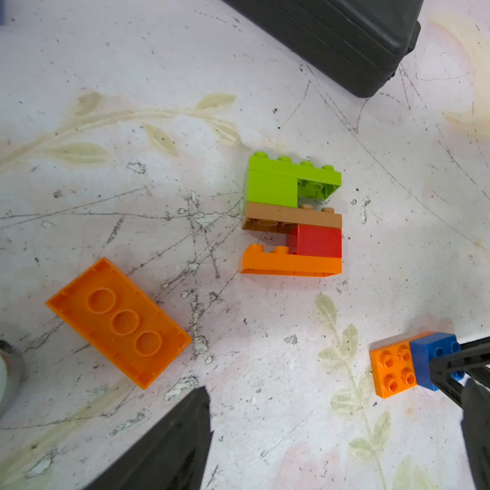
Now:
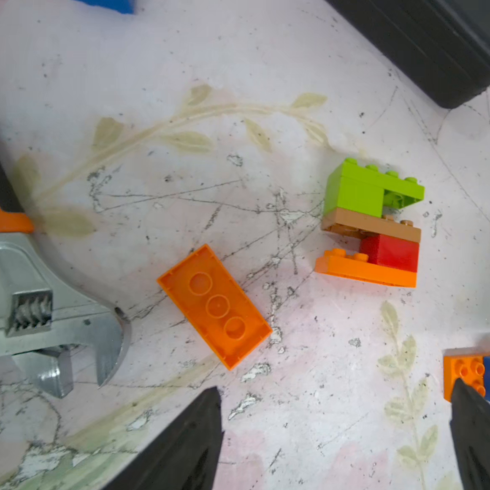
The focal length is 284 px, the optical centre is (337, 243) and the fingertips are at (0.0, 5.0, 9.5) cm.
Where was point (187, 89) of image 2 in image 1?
[73, 99]
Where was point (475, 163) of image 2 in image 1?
[398, 148]
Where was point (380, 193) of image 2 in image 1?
[294, 183]
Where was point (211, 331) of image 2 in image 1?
[119, 351]
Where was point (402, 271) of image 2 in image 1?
[327, 258]
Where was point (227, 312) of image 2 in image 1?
[137, 327]
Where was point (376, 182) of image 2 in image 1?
[289, 173]
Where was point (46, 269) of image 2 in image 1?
out of view
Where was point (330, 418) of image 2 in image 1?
[271, 423]
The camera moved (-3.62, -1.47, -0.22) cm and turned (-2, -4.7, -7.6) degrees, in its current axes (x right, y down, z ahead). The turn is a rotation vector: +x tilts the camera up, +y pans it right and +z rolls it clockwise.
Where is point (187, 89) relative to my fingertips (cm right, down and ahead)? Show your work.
Match in image 1: (73, 99)
Lens distortion: small
Corrected for the turn = (73, 99) rotated by (2, 4.7, 7.6) degrees = (129, 66)
Parallax in x = 129 - 187 = -58 px
Pixels from centre = 129 - 337 = -208 px
Depth = (focal length * move right - pixels from centre * move ahead) / parallax = (284 * (-3.62) - (-208) * (-0.22)) / (-58) = (-1028.08 - 45.76) / (-58) = -1073.84 / (-58) = 18.5 cm
Right of the camera ≈ -9.7 cm
Down from the camera ≈ -9.3 cm
From the fingertips = (right, down, depth) - fingertips = (-9.7, -9.3, 18.5) - (0.0, 5.0, 9.5) = (-9.7, -14.3, 9.0) cm
Would closing now pinch that exact spot? no
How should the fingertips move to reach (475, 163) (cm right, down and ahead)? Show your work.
Match in image 1: (398, 148)
Lens distortion: small
Corrected for the turn = (398, 148) rotated by (2, 4.7, 7.6) degrees = (437, 145)
Parallax in x = 437 - 475 = -38 px
Pixels from centre = 437 - 337 = 100 px
Depth = (focal length * move right - pixels from centre * move ahead) / parallax = (284 * (-3.62) - 100 * (-0.22)) / (-38) = (-1028.08 - (-22)) / (-38) = -1006.08 / (-38) = 26.5 cm
Right of the camera ≈ 12.9 cm
Down from the camera ≈ -7.0 cm
From the fingertips = (right, down, depth) - fingertips = (12.9, -7.0, 26.5) - (0.0, 5.0, 9.5) = (12.9, -12.0, 17.0) cm
Would closing now pinch that exact spot? no
